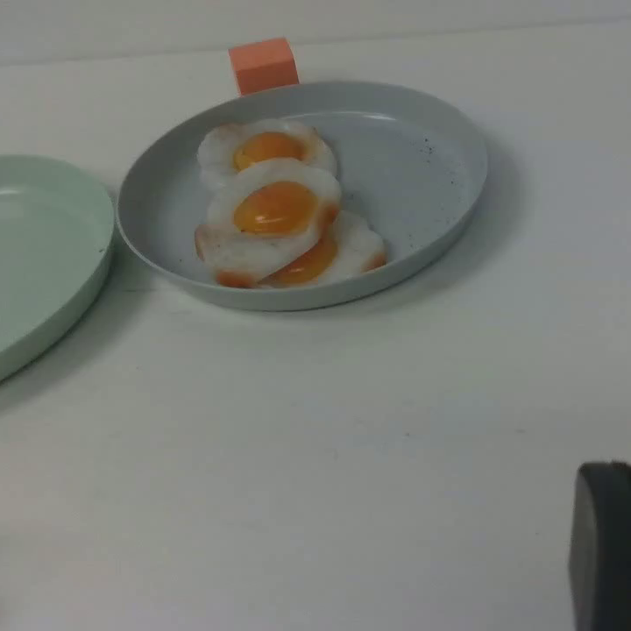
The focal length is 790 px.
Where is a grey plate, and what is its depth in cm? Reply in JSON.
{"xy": [405, 141], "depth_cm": 43.7}
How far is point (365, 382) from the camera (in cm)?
31.7
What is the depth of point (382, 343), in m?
0.332
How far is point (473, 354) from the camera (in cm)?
32.2
